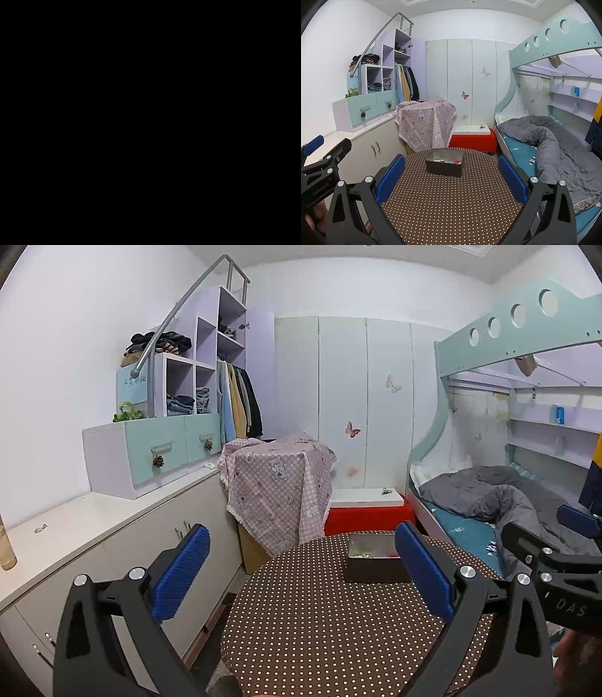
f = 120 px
Q1. From where this photo was taken, how far away is the white cabinet counter @ (363, 130)? Reply in plain English.
A1. 30.6 in or so.

Q2. What is the depth value of the dark rectangular box @ (445, 164)? Reply in plain English.
A2. 16.1 in or so.

Q3. Depth estimate for the spot at pixel (494, 53), please. Reply in plain English.
A3. It's roughly 60.0 in from the lens.

Q4. What distance separates the brown dotted cloth @ (451, 203) from the camera? Reply in plain English.
A4. I'd estimate 11.8 in.

Q5. Which of the spot at pixel (379, 36) or the spot at pixel (442, 172) is the shorter distance from the camera? Reply in plain English.
A5. The spot at pixel (442, 172) is in front.

